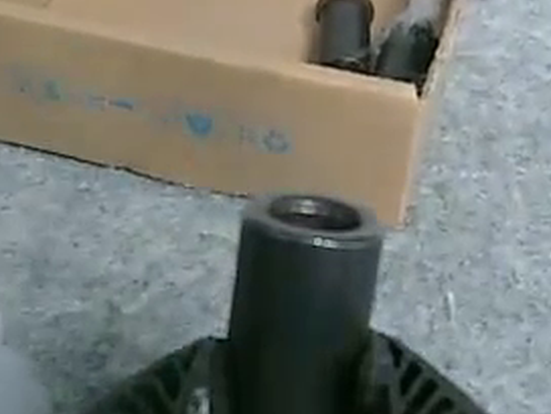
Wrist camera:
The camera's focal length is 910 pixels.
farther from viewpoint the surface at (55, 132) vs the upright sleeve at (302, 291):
surface at (55, 132)
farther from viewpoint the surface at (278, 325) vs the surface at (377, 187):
surface at (377, 187)
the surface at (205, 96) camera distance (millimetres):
247
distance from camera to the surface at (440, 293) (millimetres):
246
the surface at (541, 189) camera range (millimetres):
274
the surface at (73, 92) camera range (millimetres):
263
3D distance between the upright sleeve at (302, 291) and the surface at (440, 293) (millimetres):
137
